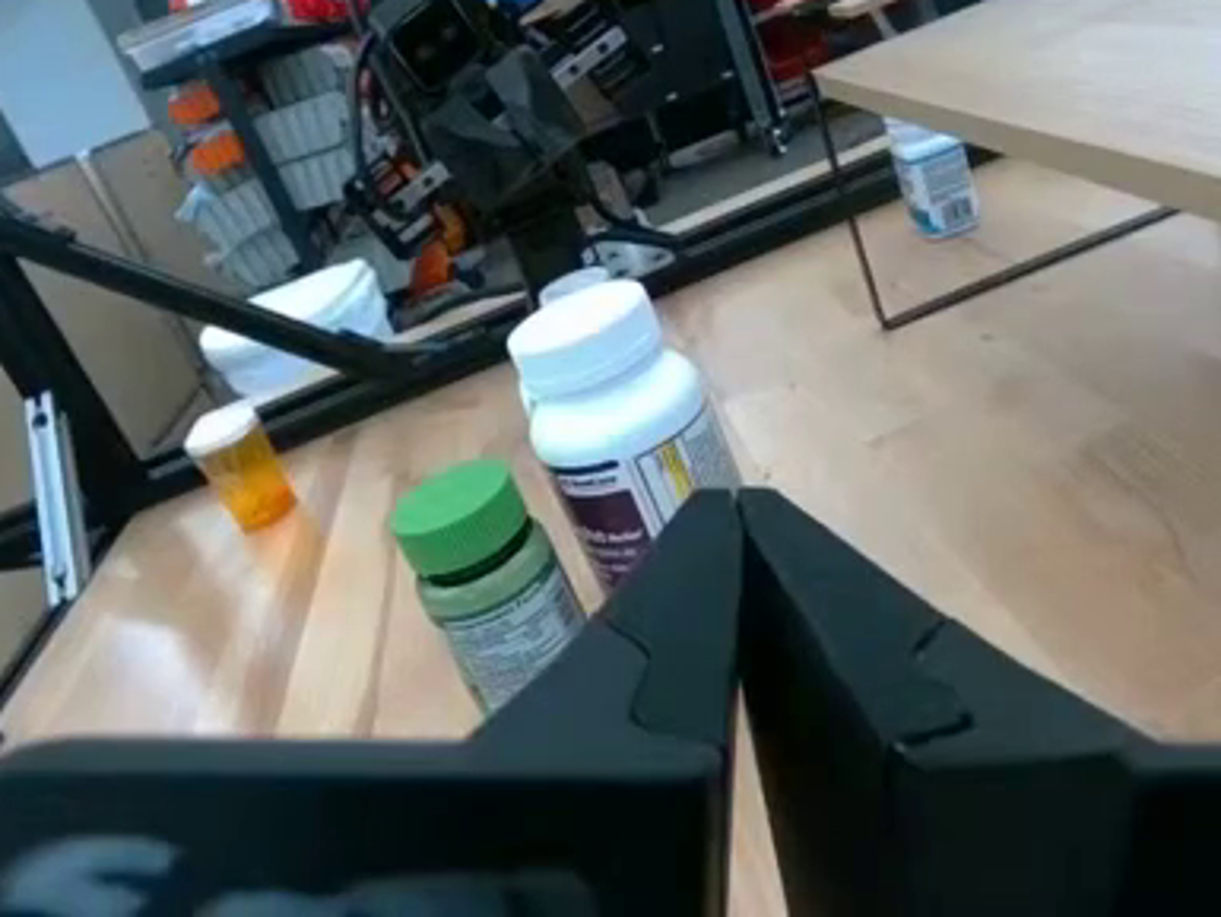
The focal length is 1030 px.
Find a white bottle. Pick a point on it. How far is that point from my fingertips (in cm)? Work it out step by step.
Where the fingertips would meet: pixel (730, 527), depth ≈ 10.9 cm
White bottle: pixel (629, 439), depth ≈ 32.0 cm
Forward = object depth - fingertip depth = 32.0 - 10.9 = 21.1 cm
Right of the fingertips ≈ -1.1 cm
Down from the fingertips ≈ 0.9 cm
Straight-line distance = √(forward² + right² + down²) = √(21.1² + (-1.1)² + 0.9²) = 21.1 cm
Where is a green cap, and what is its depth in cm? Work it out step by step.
Position in the image: (458, 515)
Opposite edges: (401, 547), (517, 489)
Apparent span = √((517 - 401)² + (547 - 489)²) = 130 px
Real span ≈ 4.2 cm
Depth = focal length × real span / apparent span = 1030 × 4.2 / 130 = 33.3 cm
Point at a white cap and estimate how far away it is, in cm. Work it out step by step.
Position in the image: (585, 334)
Opposite edges: (515, 367), (653, 311)
Apparent span = √((653 - 515)² + (367 - 311)²) = 149 px
Real span ≈ 4.8 cm
Depth = focal length × real span / apparent span = 1030 × 4.8 / 149 = 33.2 cm
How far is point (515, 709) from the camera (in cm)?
6.1
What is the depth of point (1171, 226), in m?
0.553
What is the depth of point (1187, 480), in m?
0.365
